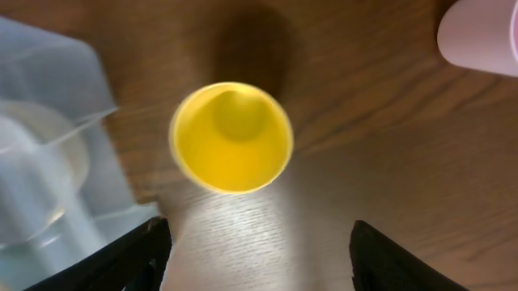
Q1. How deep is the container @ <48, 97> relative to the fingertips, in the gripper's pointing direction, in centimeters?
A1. 16.3

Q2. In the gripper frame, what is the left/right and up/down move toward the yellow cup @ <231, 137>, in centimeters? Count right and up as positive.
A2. -2.5, -2.6

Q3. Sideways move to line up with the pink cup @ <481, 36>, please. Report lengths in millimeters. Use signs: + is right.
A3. +149

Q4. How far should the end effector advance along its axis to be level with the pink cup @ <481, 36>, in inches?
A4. 4.6

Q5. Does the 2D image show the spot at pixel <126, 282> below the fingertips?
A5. yes

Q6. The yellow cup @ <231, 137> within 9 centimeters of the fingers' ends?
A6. no

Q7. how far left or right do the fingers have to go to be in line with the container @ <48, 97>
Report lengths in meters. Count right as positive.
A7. -0.193

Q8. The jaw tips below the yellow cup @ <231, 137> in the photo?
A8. yes

